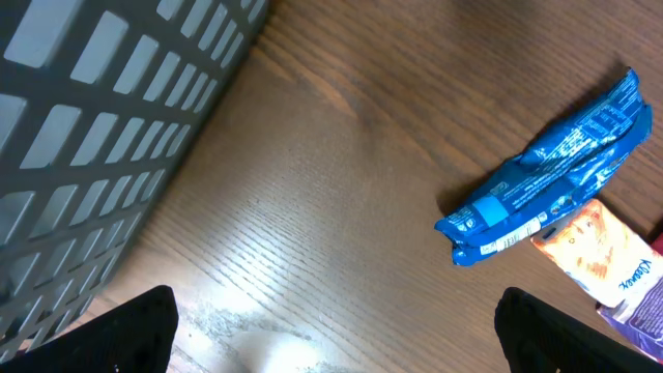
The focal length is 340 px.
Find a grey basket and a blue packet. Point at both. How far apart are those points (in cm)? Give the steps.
Grey basket: at (118, 66), depth ≈ 13.2 cm
Blue packet: at (553, 176), depth ≈ 25.6 cm
Gap across the image ≈ 25.7 cm
Depth gap = 25.6 - 13.2 = 12.4 cm
Distance = √(gap across the image² + depth gap²) = √(25.7² + 12.4²) = 28.5 cm
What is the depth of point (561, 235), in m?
0.252
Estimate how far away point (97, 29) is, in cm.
11.3
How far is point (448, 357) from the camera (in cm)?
29.2
